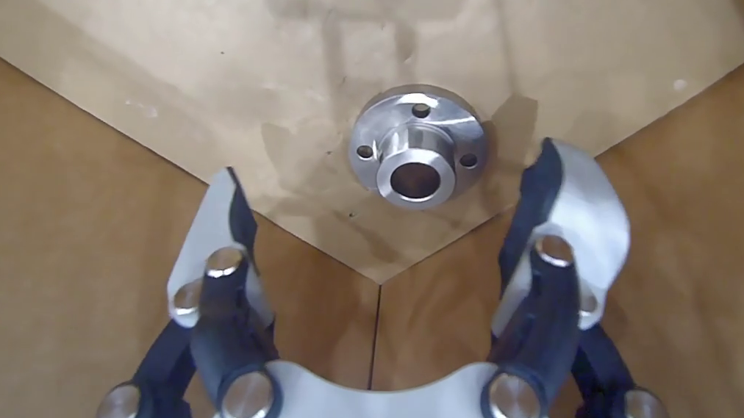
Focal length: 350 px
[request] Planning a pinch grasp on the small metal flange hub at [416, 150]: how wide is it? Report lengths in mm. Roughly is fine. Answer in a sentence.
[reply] Side to side, the width of the small metal flange hub at [416, 150] is about 56 millimeters.
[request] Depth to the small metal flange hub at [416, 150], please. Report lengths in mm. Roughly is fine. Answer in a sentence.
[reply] From where the picture was taken, the small metal flange hub at [416, 150] is about 123 millimeters away.
